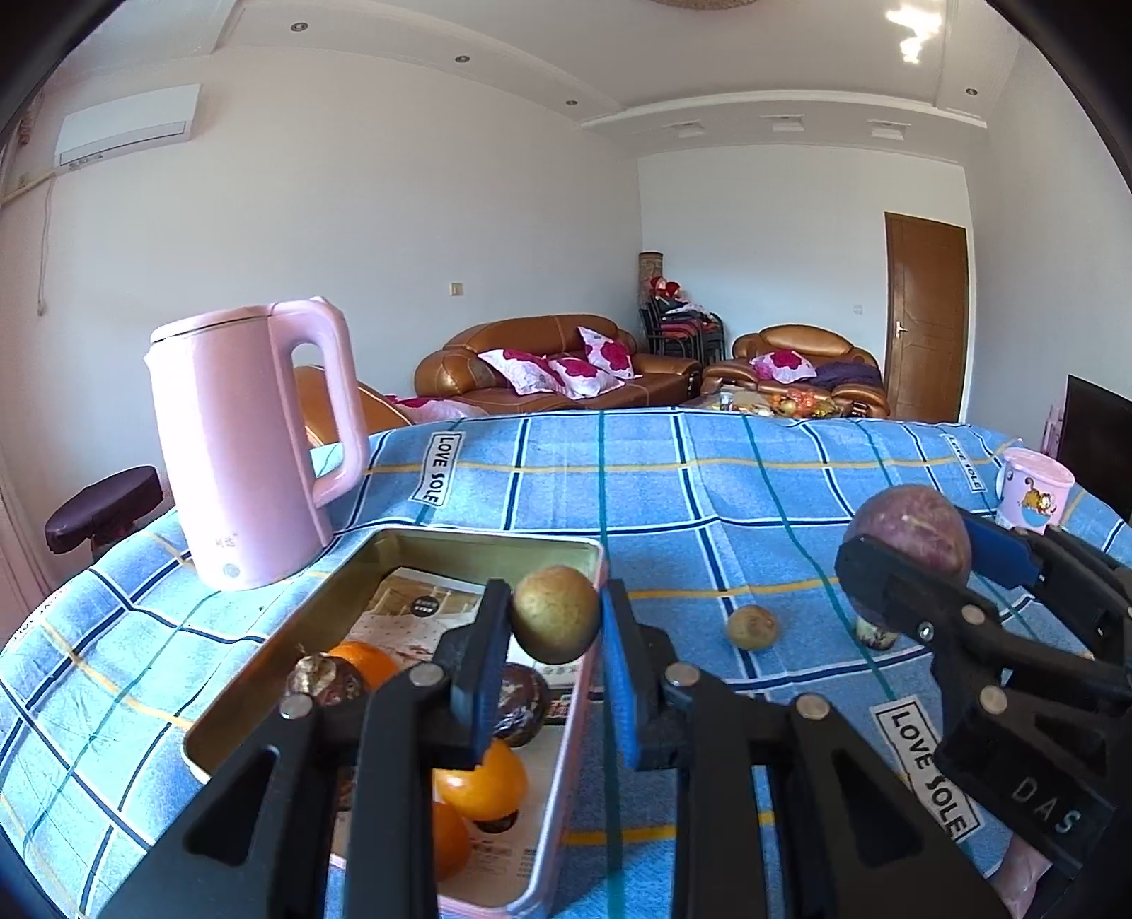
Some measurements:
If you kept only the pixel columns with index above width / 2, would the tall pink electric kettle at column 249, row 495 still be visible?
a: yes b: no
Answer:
b: no
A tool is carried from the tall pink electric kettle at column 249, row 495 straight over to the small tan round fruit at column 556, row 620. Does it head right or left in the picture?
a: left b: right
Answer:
b: right
